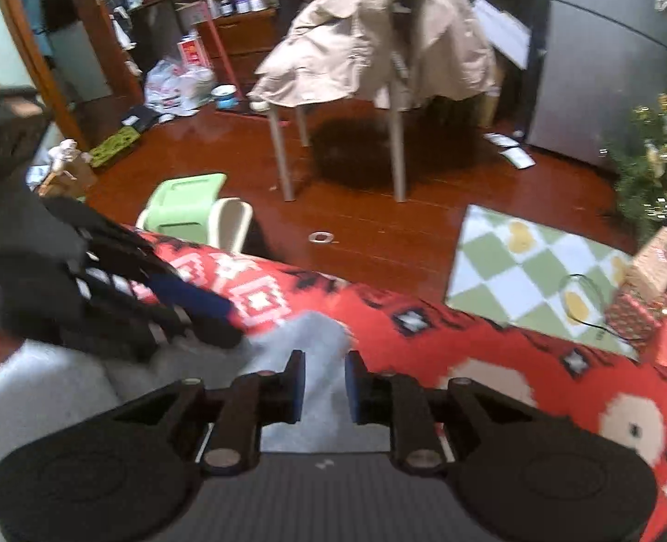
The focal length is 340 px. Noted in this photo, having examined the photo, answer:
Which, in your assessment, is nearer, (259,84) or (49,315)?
(49,315)

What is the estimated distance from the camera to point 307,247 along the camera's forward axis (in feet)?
3.198

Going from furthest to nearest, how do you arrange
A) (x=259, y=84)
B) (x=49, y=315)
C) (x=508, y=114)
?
(x=508, y=114) > (x=259, y=84) > (x=49, y=315)

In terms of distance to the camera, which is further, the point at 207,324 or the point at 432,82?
the point at 432,82

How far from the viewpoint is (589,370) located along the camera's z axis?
7.52 inches

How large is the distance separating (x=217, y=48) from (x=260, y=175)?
924 mm

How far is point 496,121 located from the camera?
1257 millimetres

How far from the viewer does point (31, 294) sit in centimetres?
10.6

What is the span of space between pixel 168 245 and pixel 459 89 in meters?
0.825

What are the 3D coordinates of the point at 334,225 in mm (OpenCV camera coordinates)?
(4, -134, 1011)

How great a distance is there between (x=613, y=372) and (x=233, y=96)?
192.0 cm

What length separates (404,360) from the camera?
0.221 meters

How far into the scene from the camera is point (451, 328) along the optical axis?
0.231 metres

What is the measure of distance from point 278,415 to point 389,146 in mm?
1269

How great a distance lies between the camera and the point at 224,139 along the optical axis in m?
1.443

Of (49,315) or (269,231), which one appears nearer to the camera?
(49,315)

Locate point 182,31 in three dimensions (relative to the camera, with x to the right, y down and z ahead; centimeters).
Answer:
(-103.1, -166.4, 178.5)

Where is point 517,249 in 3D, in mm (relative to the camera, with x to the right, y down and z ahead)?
(512, -60, 859)

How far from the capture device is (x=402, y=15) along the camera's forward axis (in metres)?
0.606

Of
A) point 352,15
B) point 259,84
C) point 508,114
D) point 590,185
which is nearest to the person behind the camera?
point 352,15

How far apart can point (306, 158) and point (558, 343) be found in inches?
45.59

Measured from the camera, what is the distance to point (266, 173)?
1221 millimetres

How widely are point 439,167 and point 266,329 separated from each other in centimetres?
104.3
